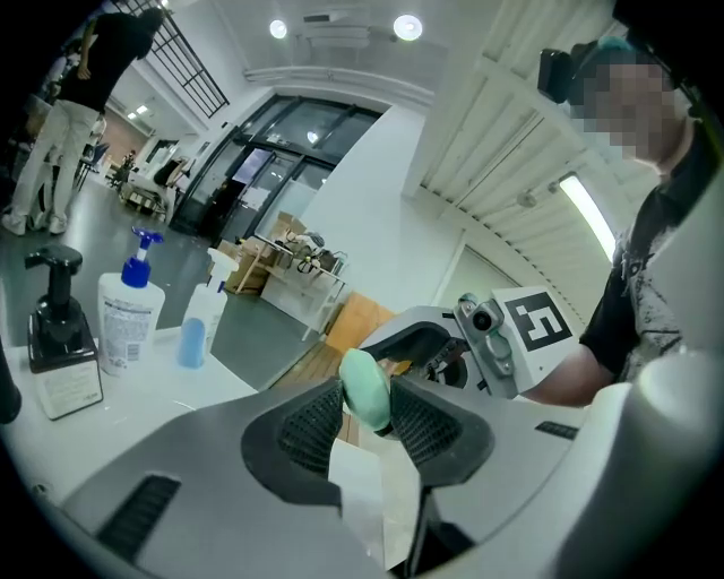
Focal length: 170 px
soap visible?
Yes.
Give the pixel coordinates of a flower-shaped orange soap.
No flower-shaped orange soap in this image.
